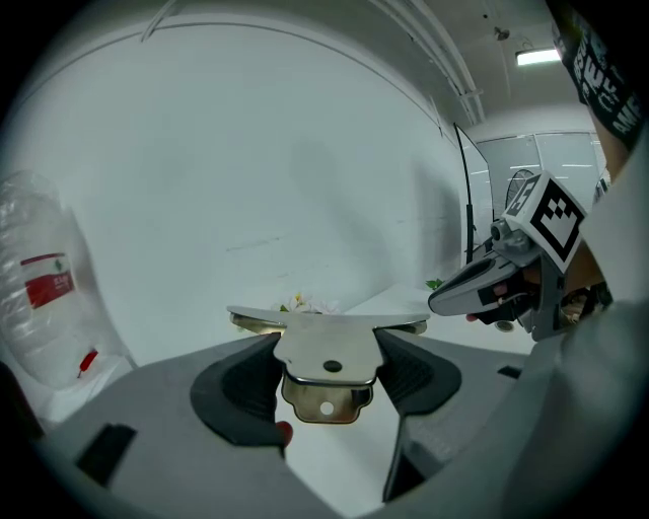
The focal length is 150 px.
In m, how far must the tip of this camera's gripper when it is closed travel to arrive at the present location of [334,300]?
0.48

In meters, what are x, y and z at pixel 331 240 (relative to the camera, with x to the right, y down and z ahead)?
(0.020, -0.064, 0.555)

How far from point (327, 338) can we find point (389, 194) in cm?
79.7

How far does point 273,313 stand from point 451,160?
7.549 feet

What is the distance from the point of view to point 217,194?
1.149ft

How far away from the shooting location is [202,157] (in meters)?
0.31

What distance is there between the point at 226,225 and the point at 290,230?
18.9cm

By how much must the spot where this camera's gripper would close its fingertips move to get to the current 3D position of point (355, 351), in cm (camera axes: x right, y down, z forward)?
(1.0, 0.2, -2.8)

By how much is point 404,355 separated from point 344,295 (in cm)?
54.9

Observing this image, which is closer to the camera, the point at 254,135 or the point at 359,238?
the point at 254,135

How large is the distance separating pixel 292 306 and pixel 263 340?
24.3 cm

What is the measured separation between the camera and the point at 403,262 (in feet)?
2.66

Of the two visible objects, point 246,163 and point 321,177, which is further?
point 321,177

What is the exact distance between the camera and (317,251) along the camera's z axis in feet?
1.74

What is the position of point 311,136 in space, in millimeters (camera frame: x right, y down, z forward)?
(-51, -448, 473)

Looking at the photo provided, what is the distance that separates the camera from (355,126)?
0.57 meters

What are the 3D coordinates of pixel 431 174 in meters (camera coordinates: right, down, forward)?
(0.842, -0.665, 0.987)

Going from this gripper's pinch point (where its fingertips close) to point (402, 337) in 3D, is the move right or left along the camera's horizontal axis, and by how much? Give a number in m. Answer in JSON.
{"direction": "right", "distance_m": 0.040}

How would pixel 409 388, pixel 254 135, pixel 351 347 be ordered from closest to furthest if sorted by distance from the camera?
1. pixel 409 388
2. pixel 351 347
3. pixel 254 135

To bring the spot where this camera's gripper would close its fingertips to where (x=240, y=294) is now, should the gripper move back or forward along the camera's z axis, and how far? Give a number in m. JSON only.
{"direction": "forward", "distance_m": 0.295}

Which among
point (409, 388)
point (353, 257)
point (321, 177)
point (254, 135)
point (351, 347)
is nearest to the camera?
point (409, 388)

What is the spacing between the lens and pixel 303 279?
509 mm

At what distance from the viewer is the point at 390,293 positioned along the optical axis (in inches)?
25.43

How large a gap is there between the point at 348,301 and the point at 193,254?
0.56m

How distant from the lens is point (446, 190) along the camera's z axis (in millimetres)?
1188

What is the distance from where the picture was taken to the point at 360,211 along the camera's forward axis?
0.62 m
